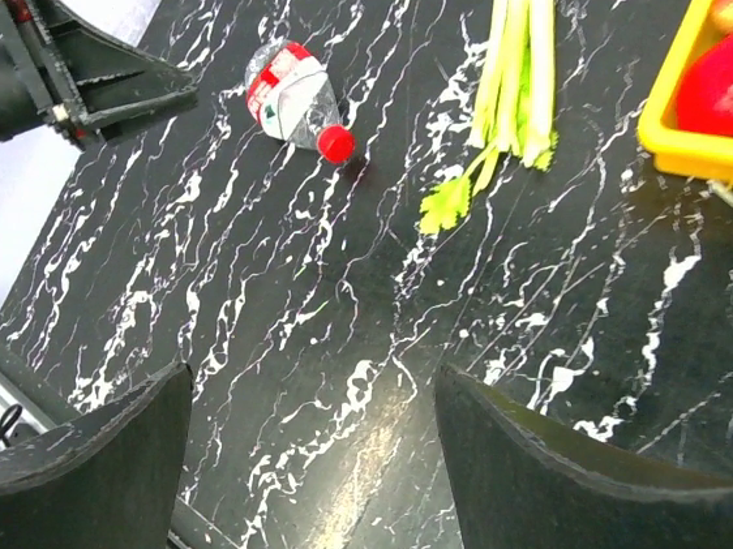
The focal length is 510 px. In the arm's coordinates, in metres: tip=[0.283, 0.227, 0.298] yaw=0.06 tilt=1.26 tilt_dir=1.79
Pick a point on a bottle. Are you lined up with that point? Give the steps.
Bottle: pixel (291, 98)
Where the gripper would land, going straight down: (488, 452)
Error right in the picture ~ -0.138 m
Error up in the picture ~ 0.342 m
Picture right, in the arm's axes = (cos(yaw), sin(yaw)) = (cos(0.06), sin(0.06)) = (0.998, 0.060)
Picture up, in the arm's axes = (-sin(yaw), cos(yaw)) = (-0.060, 0.998)
Move = error right * picture right + error up * picture up = -0.138 * (0.998, 0.060) + 0.342 * (-0.060, 0.998) = (-0.158, 0.333) m
Target = tip + move = (0.283, 0.227) + (-0.158, 0.333) = (0.125, 0.560) m
Length of the move = sqrt((-0.158)**2 + 0.333**2) = 0.369 m
Lined up (within 0.02 m)? 0.369 >= 0.02, so no
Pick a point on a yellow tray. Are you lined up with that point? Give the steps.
Yellow tray: pixel (682, 153)
Where the gripper would land, going straight down: (488, 452)
Error right in the picture ~ 0.154 m
Error up in the picture ~ 0.173 m
Picture right, in the arm's axes = (cos(yaw), sin(yaw)) = (cos(0.06), sin(0.06)) = (0.998, 0.060)
Picture up, in the arm's axes = (-sin(yaw), cos(yaw)) = (-0.060, 0.998)
Move = error right * picture right + error up * picture up = 0.154 * (0.998, 0.060) + 0.173 * (-0.060, 0.998) = (0.143, 0.182) m
Target = tip + move = (0.283, 0.227) + (0.143, 0.182) = (0.426, 0.409) m
Length of the move = sqrt(0.143**2 + 0.182**2) = 0.231 m
Lined up (within 0.02 m)? 0.231 >= 0.02, so no
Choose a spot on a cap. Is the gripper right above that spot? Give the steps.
Cap: pixel (337, 142)
Where the gripper would land, going straight down: (488, 452)
Error right in the picture ~ -0.091 m
Error up in the picture ~ 0.272 m
Picture right, in the arm's axes = (cos(yaw), sin(yaw)) = (cos(0.06), sin(0.06)) = (0.998, 0.060)
Picture up, in the arm's axes = (-sin(yaw), cos(yaw)) = (-0.060, 0.998)
Move = error right * picture right + error up * picture up = -0.091 * (0.998, 0.060) + 0.272 * (-0.060, 0.998) = (-0.107, 0.266) m
Target = tip + move = (0.283, 0.227) + (-0.107, 0.266) = (0.176, 0.493) m
Length of the move = sqrt((-0.107)**2 + 0.266**2) = 0.287 m
Lined up (within 0.02 m)? 0.287 >= 0.02, so no
